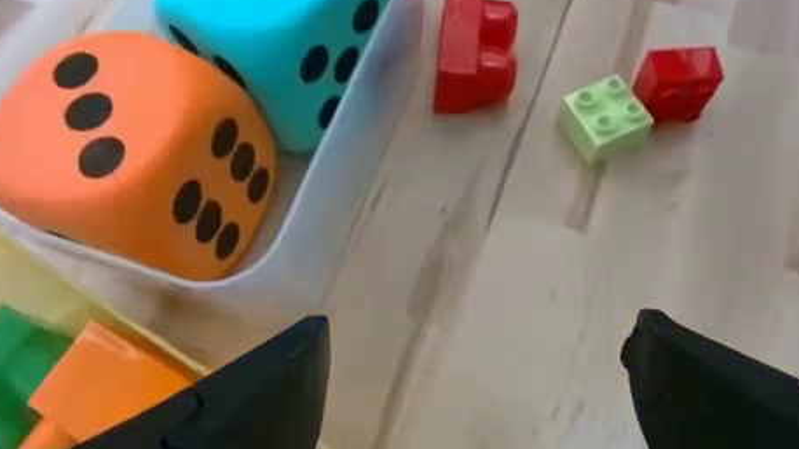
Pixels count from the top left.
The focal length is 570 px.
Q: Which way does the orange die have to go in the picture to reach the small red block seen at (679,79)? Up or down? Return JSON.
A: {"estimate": "up"}
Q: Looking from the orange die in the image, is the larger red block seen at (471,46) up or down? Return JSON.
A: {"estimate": "up"}
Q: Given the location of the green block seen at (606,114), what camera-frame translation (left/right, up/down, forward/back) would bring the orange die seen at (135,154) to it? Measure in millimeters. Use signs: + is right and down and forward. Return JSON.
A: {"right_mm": 184, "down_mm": -29, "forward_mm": 71}
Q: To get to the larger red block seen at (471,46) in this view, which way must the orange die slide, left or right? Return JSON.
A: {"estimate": "right"}
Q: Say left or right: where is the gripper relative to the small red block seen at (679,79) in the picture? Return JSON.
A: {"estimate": "left"}
